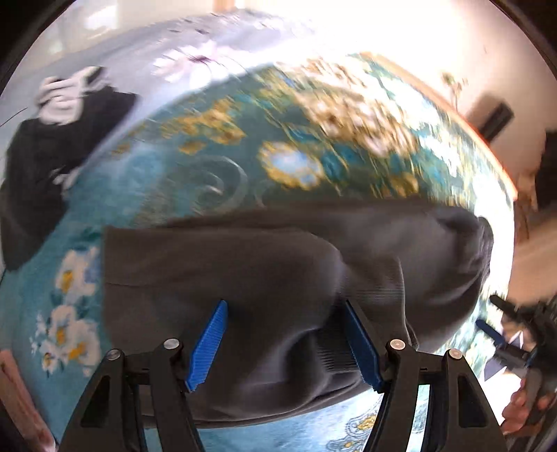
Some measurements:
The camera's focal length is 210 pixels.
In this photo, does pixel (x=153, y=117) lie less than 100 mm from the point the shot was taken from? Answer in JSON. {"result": false}
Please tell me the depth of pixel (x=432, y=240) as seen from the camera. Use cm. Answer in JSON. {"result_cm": 18.9}
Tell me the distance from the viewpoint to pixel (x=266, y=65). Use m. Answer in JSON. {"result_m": 0.370}
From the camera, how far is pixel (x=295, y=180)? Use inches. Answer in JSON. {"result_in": 10.4}
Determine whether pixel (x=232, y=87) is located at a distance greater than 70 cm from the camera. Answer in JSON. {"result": false}
